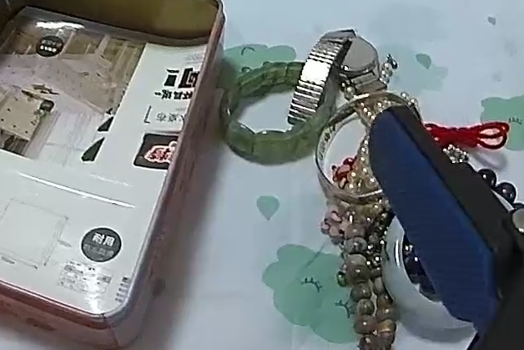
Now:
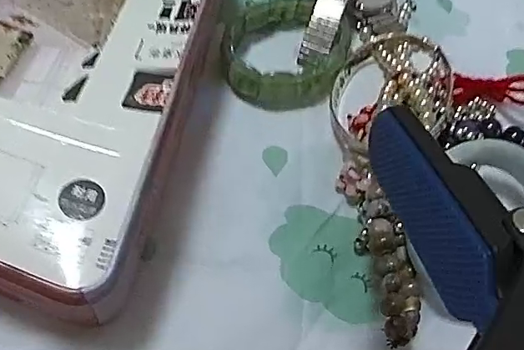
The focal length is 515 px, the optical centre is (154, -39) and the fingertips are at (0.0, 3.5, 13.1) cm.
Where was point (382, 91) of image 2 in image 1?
[362, 144]
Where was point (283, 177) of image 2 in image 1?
[274, 221]
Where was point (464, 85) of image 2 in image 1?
[439, 134]
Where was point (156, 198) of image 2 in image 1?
[164, 242]
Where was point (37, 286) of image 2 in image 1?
[63, 312]
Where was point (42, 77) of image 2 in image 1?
[63, 140]
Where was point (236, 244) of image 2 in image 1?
[234, 279]
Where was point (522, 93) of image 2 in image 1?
[492, 138]
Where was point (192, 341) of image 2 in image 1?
out of view
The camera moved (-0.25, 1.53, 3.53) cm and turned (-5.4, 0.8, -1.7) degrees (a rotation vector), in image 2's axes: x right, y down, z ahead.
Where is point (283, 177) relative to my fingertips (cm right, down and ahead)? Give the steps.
Same point in image 1: (274, 221)
Lens distortion: too large to triangulate
Estimated depth: about 19.8 cm
Right of the camera: about 5.4 cm
Down from the camera: about 9.1 cm
From the fingertips = (right, down, depth) - fingertips = (5.4, 9.1, 19.8) - (0.0, 3.5, 13.1) = (5.4, 5.6, 6.7) cm
Between the fingers? no
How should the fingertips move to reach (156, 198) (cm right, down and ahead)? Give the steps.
Same point in image 1: (164, 242)
Lens distortion: too large to triangulate
Estimated depth: about 17.3 cm
Right of the camera: about 0.1 cm
Down from the camera: about 8.6 cm
From the fingertips = (right, down, depth) - fingertips = (0.1, 8.6, 17.3) - (0.0, 3.5, 13.1) = (0.1, 5.1, 4.2) cm
Between the fingers? no
